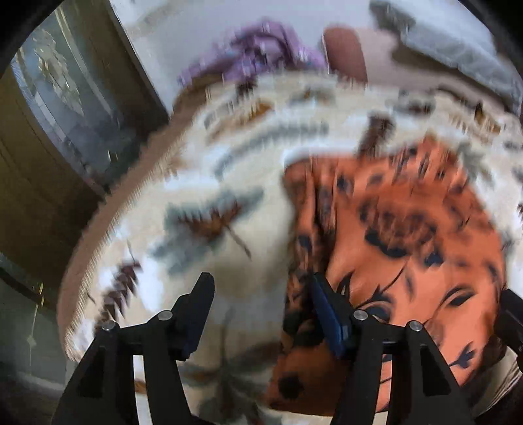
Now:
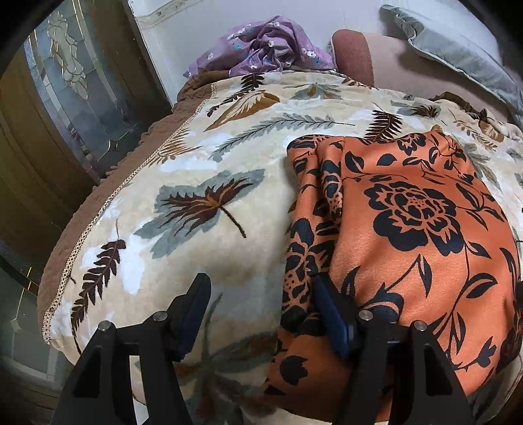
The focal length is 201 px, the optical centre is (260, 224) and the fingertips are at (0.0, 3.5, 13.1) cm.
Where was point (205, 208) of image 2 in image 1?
[211, 227]
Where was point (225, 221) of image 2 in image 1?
[231, 239]
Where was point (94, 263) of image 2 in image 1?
[111, 283]
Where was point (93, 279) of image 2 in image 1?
[113, 298]
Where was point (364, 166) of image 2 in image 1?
[355, 185]
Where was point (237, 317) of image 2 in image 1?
[248, 328]
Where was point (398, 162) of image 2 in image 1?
[388, 179]
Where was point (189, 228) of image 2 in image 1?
[198, 247]
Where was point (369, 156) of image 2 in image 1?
[360, 176]
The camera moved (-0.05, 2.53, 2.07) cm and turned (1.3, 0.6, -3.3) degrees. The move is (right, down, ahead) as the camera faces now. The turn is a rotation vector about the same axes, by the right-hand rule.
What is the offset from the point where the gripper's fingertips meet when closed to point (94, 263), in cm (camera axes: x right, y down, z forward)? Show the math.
Same point in image 1: (111, 283)
Lens distortion: too large to triangulate
Depth ≈ 20.0 cm
Right of the camera ≈ -22.7 cm
Down from the camera ≈ 5.4 cm
Offset = (right, down, depth) − fingertips = (-22.7, 5.4, 20.0) − (0.0, 3.5, 13.1) = (-22.7, 1.9, 6.9) cm
Is that point where the fingertips would close? no
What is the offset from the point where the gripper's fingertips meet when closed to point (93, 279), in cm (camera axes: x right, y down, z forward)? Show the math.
Same point in image 1: (113, 298)
Lens distortion: too large to triangulate
Depth ≈ 18.6 cm
Right of the camera ≈ -21.6 cm
Down from the camera ≈ 7.1 cm
Offset = (right, down, depth) − fingertips = (-21.6, 7.1, 18.6) − (0.0, 3.5, 13.1) = (-21.6, 3.6, 5.5) cm
Is that point where the fingertips would close? no
